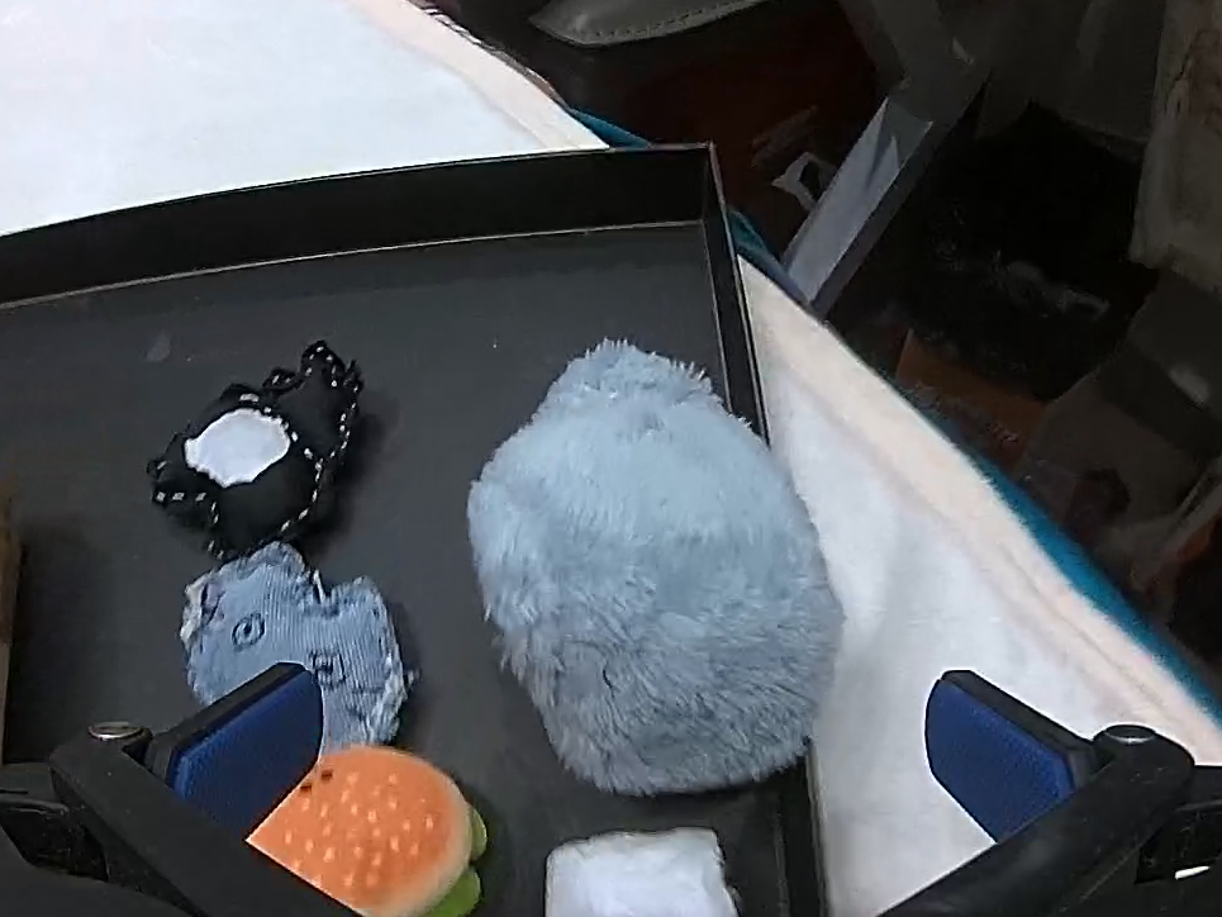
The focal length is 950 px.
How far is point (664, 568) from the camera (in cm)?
17.1
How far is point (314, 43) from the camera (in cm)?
37.4
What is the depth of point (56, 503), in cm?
26.3
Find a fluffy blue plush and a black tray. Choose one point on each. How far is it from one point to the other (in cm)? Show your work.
Fluffy blue plush: at (661, 603), depth ≈ 16.9 cm
Black tray: at (57, 357), depth ≈ 29.0 cm
Offset across the image ≈ 21.4 cm
Depth offset = 29.0 − 16.9 = 12.1 cm
Distance = √(offset across the image² + depth offset²) = √(21.4² + 12.1²) = 24.6 cm
